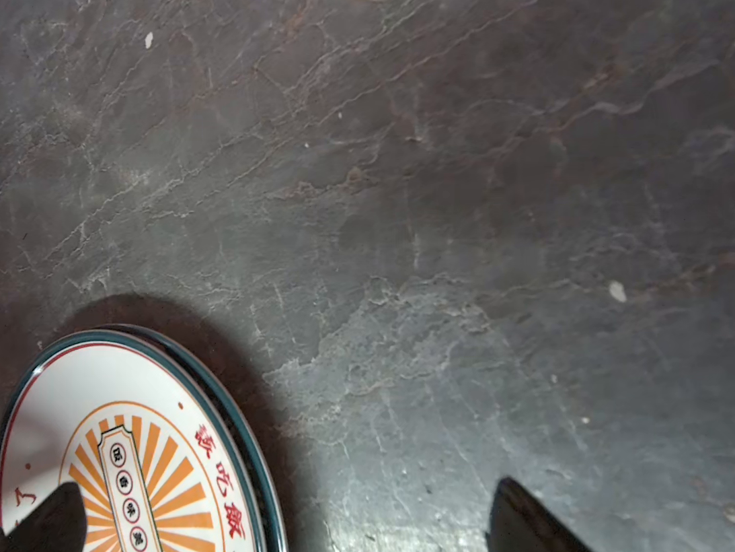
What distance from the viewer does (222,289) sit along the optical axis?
20.7 centimetres

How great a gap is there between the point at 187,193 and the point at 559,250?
16.1 cm

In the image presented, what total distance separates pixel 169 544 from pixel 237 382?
80mm

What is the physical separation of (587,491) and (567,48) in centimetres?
13.5

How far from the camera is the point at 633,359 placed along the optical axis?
0.16 meters

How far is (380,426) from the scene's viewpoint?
18.6 centimetres

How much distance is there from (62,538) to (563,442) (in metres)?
0.15

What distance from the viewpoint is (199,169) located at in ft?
0.69

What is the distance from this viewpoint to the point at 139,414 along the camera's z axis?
210 millimetres

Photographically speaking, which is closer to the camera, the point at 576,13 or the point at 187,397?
the point at 576,13

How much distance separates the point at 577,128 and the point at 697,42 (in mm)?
36

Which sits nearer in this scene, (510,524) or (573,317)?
(510,524)

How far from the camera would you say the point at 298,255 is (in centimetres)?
19.5

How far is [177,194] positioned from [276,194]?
5.8 centimetres

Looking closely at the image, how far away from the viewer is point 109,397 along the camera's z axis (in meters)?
0.21

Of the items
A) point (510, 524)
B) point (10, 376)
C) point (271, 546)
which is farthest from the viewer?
point (10, 376)

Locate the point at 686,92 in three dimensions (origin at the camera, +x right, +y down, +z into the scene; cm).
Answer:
(9.3, -5.2, 15.5)

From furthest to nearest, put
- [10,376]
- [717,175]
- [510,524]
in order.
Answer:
1. [10,376]
2. [717,175]
3. [510,524]

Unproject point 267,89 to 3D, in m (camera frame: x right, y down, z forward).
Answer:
(-0.046, -0.079, 0.197)

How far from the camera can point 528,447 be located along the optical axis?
17.1cm

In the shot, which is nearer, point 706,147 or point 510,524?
point 510,524

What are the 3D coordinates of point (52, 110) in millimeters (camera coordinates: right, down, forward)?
(-192, -95, 242)

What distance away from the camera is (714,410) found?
0.16 meters
